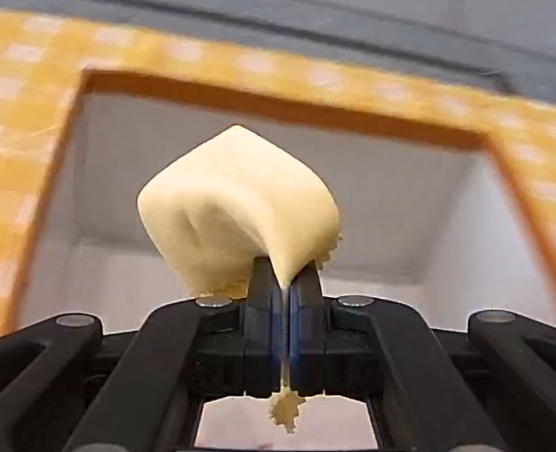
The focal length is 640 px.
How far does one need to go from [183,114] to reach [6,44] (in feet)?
0.830

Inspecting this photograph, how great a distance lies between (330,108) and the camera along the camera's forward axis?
0.992ft

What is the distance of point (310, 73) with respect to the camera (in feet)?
1.775

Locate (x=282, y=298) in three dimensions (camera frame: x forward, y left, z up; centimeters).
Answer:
(11.9, -0.1, -1.3)

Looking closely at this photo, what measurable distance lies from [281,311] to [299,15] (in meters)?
1.526

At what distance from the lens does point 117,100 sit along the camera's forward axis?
0.291 metres

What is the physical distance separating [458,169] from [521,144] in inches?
9.94

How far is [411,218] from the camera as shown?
34.9cm

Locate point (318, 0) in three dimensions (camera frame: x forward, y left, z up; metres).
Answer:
(1.615, -0.104, 0.585)

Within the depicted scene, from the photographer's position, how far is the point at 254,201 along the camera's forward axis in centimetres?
12.9

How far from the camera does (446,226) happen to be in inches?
13.82

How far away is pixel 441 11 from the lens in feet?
5.430

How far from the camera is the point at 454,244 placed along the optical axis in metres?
0.338

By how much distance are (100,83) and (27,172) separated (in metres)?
0.122

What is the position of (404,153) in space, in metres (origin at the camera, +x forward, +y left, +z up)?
(0.322, -0.064, 0.036)

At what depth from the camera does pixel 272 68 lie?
528 mm

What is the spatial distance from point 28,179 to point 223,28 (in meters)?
1.110
